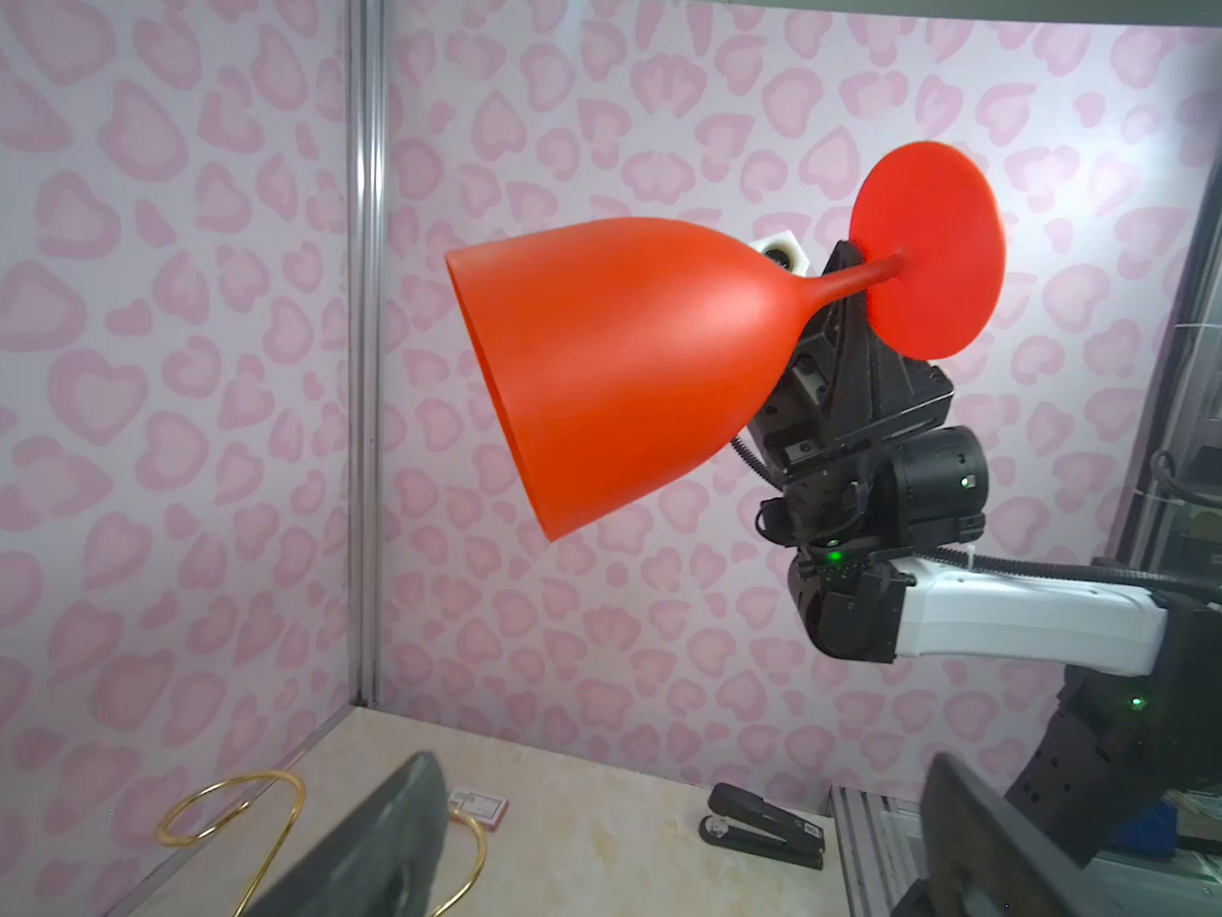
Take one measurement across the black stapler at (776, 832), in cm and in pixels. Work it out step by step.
Physical size ≈ 13.7 cm
Edge pixels: (713, 812), (823, 848)
Size in the image = √((823 − 713)² + (848 − 812)²) = 116 px
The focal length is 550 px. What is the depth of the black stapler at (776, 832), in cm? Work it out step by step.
Depth = focal length × physical size ÷ size in the image = 550 × 13.7 ÷ 116 = 65.0 cm
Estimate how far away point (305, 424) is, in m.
0.691
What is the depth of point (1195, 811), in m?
0.786
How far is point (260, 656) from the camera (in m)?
0.670
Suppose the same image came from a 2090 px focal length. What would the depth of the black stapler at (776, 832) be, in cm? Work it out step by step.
Depth = focal length × physical size ÷ size in the image = 2090 × 13.7 ÷ 116 = 246.8 cm
